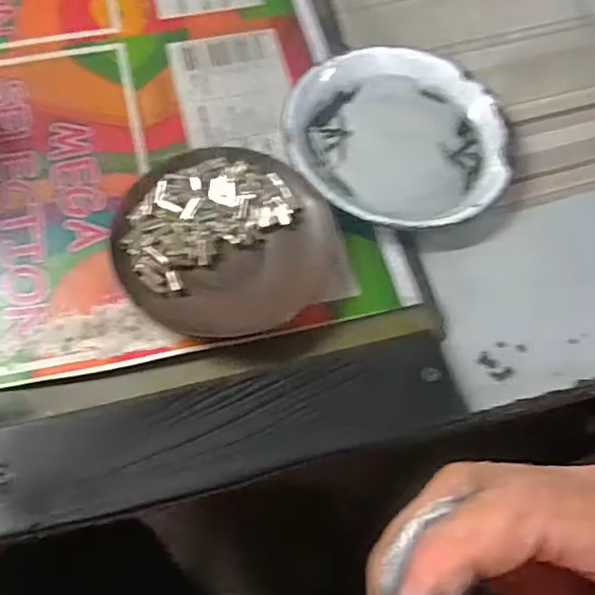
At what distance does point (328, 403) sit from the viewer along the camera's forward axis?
0.936 feet

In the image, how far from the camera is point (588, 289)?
0.34 metres

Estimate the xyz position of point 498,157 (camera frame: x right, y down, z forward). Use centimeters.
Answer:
(11.9, -8.1, 36.8)

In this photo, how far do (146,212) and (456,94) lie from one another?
8.33 inches

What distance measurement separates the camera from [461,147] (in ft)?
1.24

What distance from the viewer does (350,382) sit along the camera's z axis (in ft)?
0.96

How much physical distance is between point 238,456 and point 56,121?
235 mm

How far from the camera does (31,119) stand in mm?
363

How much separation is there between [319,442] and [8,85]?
11.58 inches

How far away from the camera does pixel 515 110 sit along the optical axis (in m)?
0.41

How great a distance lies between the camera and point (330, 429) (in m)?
0.28

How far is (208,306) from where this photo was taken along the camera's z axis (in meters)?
0.30

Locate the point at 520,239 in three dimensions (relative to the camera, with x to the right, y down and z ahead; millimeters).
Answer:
(128, -31, 353)

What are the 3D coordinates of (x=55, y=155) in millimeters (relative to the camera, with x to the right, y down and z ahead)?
(-145, -82, 353)

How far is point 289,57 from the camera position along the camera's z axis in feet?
1.31

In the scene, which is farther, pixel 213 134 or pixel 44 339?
pixel 213 134

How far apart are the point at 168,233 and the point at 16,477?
14.2cm

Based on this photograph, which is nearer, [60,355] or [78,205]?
[60,355]

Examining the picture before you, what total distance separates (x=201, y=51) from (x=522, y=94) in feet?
0.70

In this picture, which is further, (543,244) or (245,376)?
(543,244)

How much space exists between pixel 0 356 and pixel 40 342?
0.79 inches
